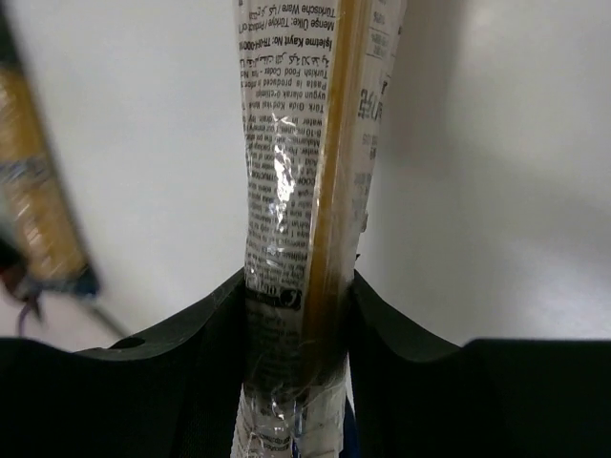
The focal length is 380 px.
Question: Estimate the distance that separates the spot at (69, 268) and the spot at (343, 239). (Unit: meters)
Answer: 0.340 m

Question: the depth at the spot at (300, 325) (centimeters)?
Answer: 10.7 cm

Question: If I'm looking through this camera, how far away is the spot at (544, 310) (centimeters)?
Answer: 16.7 cm

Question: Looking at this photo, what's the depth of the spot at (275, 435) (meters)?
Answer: 0.118 m

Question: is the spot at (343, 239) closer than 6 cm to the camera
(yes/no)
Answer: no

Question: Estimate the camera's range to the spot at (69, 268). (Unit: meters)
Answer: 0.347 m

